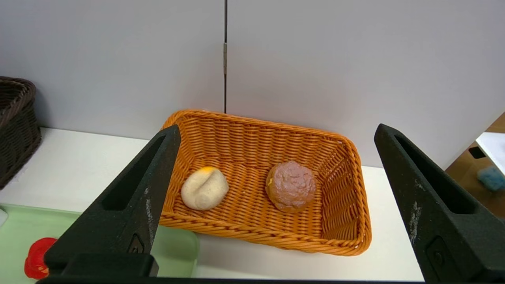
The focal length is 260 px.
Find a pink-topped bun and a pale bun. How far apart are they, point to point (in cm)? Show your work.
Pink-topped bun: pixel (291, 185), depth ≈ 35.6 cm
Pale bun: pixel (204, 187), depth ≈ 36.0 cm
Gap in the image plane ≈ 12.1 cm
Depth gap = 36.0 − 35.6 = 0.4 cm
Straight-line distance = √(gap in the image plane² + depth gap²) = √(12.1² + 0.4²) = 12.1 cm
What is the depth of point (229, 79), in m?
0.380
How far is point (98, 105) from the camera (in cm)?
43.6
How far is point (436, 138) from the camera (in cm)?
42.9
